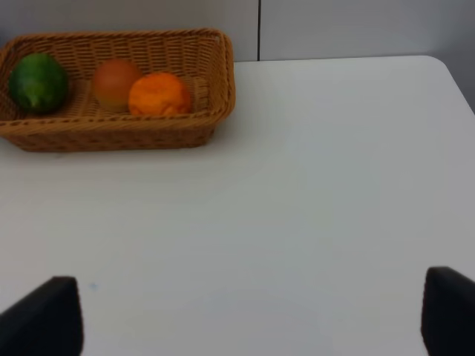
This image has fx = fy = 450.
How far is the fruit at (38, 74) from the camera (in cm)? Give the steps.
Actual size ≈ 7.3 cm
Endpoints: (38, 53), (38, 113)
Size in pixels = 113 − 53 = 60 px
Depth = focal length × actual size ÷ size in pixels = 450 × 7.3 ÷ 60 = 54.8 cm
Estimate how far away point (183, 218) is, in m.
0.473
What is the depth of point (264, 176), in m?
0.512
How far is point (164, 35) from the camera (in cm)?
60.1
